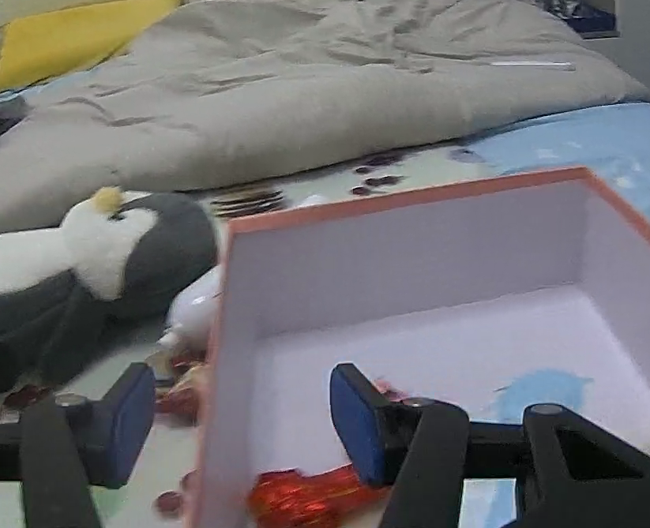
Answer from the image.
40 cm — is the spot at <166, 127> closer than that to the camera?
No

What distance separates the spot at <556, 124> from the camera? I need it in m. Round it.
I'd say 0.81 m.

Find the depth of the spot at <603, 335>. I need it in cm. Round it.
Roughly 45 cm.

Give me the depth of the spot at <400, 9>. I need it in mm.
The camera is 1208 mm from the spot at <400, 9>.

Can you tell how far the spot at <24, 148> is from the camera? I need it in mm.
Around 860 mm.

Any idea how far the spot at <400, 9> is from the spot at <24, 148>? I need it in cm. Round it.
The distance is about 84 cm.

